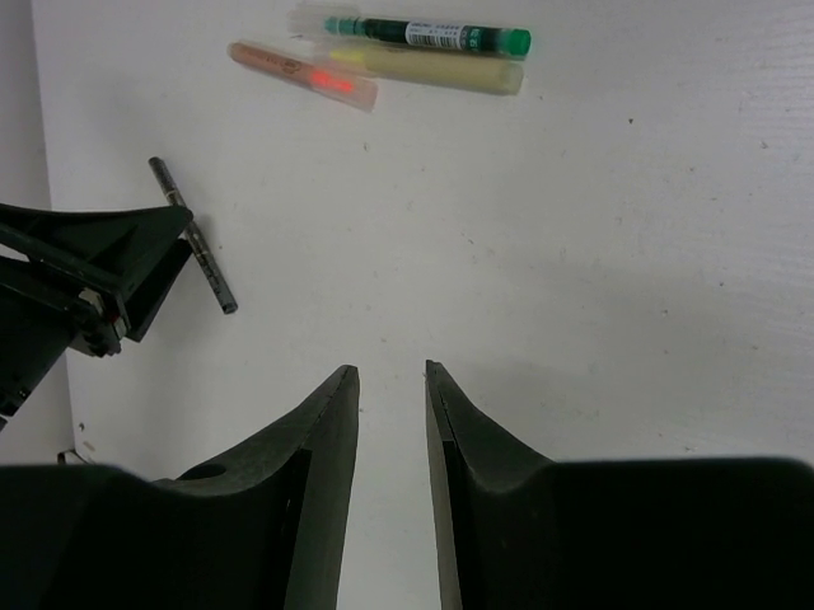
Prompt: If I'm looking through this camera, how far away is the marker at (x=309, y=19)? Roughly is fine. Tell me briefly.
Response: Around 27 centimeters.

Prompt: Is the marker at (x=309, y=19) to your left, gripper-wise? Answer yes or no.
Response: yes

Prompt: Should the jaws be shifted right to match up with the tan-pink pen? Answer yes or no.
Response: no

